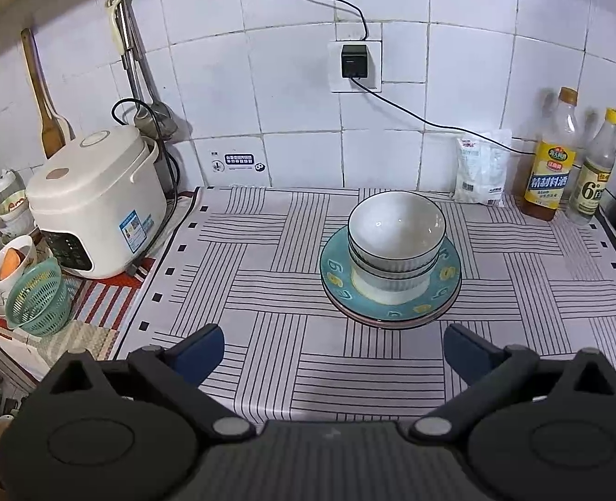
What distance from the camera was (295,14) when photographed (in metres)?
0.472

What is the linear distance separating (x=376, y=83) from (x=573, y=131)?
14.39 inches

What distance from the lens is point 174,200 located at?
0.721 metres

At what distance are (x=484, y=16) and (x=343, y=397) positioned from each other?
23.88 inches

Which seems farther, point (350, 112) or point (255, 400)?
point (350, 112)

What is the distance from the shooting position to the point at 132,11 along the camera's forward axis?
0.472m

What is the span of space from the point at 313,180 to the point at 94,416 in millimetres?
665

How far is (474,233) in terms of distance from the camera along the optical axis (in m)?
0.562

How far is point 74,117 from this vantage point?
0.633 metres

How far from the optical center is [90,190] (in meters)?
0.460

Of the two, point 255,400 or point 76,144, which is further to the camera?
point 76,144

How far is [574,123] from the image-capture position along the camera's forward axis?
1.453 ft

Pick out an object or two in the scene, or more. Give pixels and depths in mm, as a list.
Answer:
- teal patterned plate (339, 273): 489 mm
- white rice cooker (95, 202): 471 mm
- green basket (40, 295): 485 mm

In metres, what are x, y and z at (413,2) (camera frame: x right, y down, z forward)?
(0.159, -0.395, 0.426)

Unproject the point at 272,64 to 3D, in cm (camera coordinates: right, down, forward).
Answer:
(-6.6, -32.3, 54.0)

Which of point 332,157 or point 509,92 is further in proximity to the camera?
point 332,157

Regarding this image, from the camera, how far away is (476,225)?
22.73 inches

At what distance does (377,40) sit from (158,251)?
534mm
